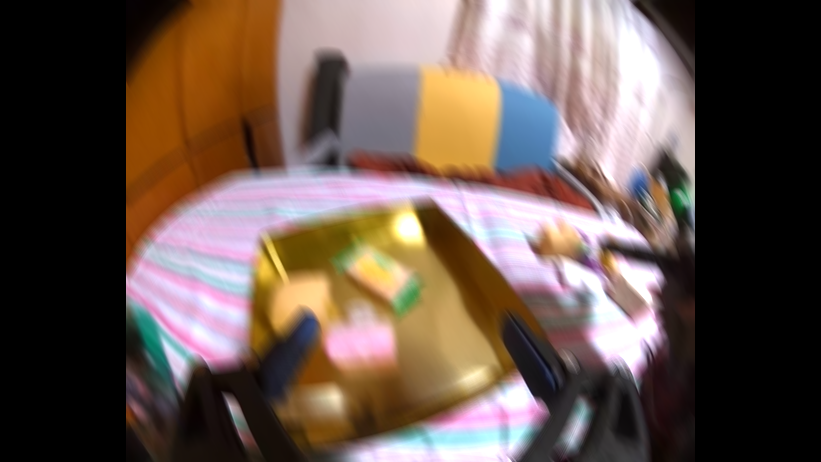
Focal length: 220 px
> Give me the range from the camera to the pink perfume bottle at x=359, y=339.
18 centimetres
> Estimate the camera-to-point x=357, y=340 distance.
18 centimetres
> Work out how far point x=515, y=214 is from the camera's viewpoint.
45 centimetres
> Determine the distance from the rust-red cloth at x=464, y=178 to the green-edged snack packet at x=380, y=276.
38 centimetres
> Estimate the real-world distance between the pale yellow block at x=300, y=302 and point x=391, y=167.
50 centimetres
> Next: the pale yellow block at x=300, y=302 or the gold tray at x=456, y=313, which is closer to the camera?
the pale yellow block
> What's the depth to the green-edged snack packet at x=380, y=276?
27 centimetres
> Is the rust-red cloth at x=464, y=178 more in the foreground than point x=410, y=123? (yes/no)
yes
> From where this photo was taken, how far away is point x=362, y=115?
86 centimetres
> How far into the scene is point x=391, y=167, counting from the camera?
61 centimetres
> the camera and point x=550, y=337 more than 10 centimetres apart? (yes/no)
yes
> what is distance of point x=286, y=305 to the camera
20 centimetres
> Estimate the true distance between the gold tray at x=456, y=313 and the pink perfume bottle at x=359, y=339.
13 centimetres
